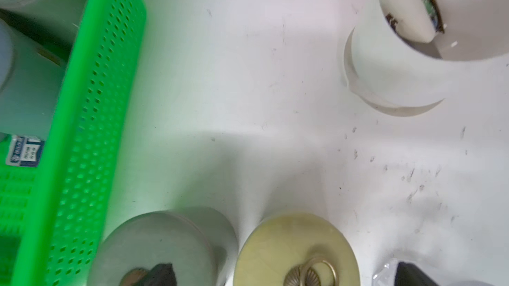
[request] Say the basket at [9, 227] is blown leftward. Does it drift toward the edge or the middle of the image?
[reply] the edge
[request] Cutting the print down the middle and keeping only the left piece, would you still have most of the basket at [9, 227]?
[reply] yes
